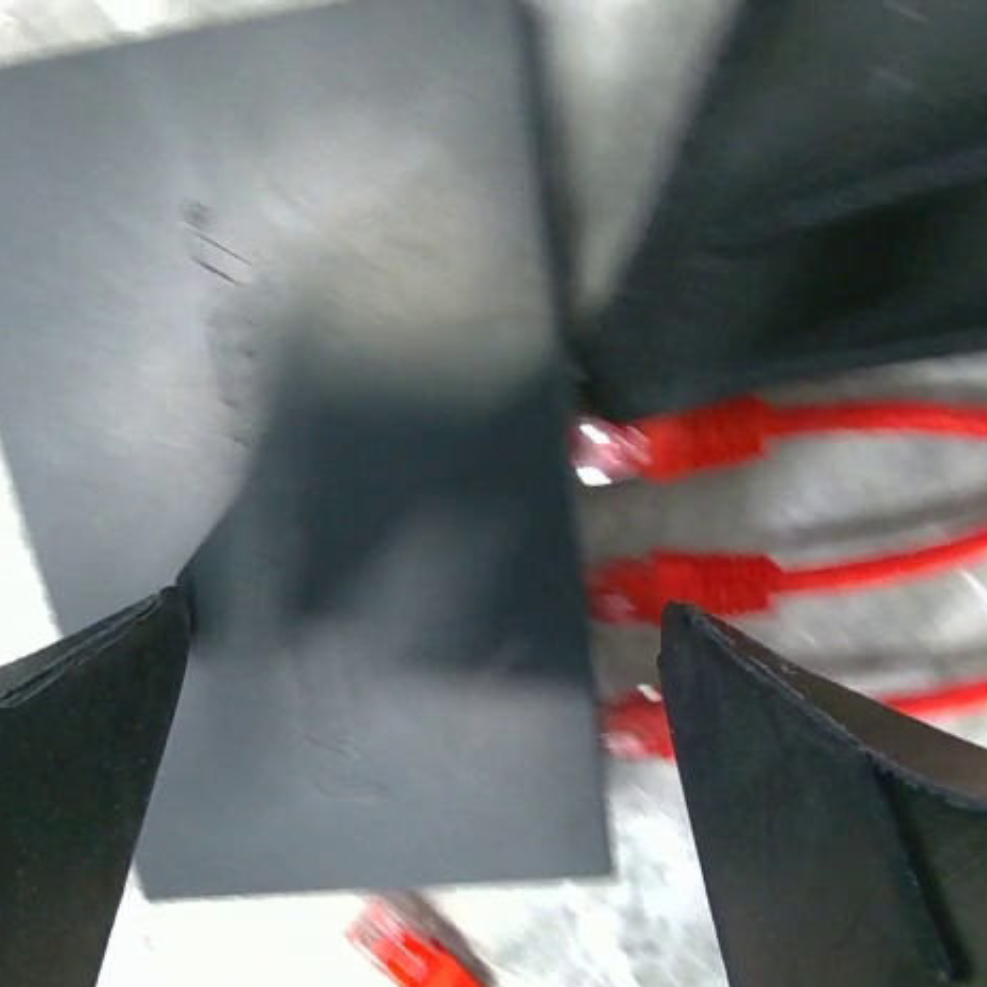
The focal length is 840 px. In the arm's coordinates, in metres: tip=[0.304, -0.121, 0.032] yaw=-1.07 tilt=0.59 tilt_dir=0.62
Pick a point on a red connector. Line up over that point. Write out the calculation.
Red connector: at (410, 958)
Spot straight below the gripper: (420, 616)
Offset right in the image ≈ -0.005 m
Offset up in the image ≈ -0.093 m
Image right, in the arm's axes = (cos(yaw), sin(yaw)) = (cos(-1.07), sin(-1.07)) = (0.480, -0.877)
Image up, in the arm's axes = (-sin(yaw), cos(yaw)) = (0.877, 0.480)
Move = offset right × image right + offset up × image up = -0.005 × (0.480, -0.877) + (-0.093) × (0.877, 0.480) = (-0.084, -0.040) m
Target = tip + move = (0.304, -0.121) + (-0.084, -0.040) = (0.220, -0.161) m
Length of the move = √((-0.084)² + (-0.040)²) = 0.093 m
Lined up before the move (within 0.02 m)? 0.093 ≥ 0.02, so no
